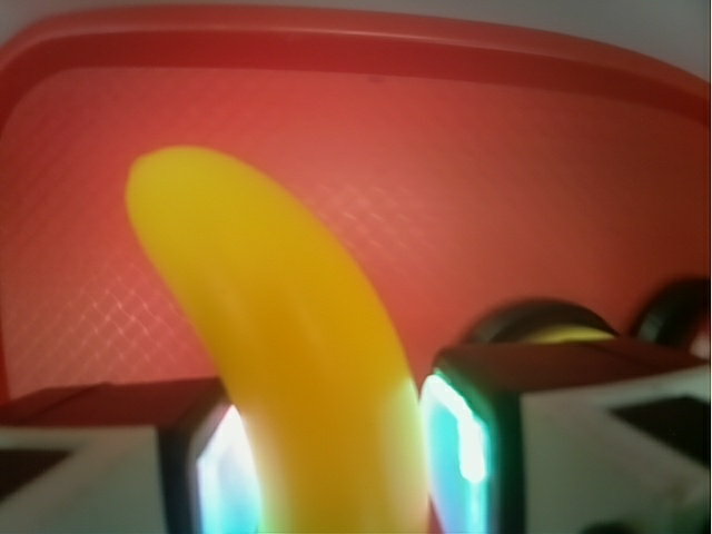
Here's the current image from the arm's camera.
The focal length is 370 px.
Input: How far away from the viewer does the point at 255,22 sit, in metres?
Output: 0.153 m
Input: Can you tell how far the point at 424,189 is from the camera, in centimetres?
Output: 17.3 cm
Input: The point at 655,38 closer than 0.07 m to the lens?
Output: no
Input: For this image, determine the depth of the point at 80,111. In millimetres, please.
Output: 159 mm
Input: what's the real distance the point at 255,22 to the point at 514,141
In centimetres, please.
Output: 13.1 cm
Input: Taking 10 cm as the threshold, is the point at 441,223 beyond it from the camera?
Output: yes
